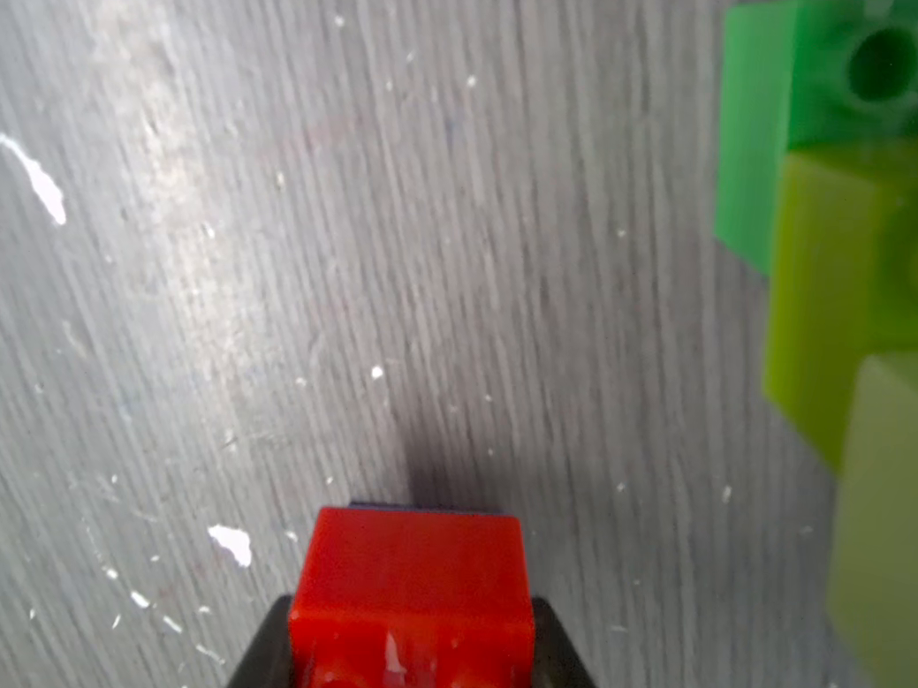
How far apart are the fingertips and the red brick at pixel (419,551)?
1.6 centimeters

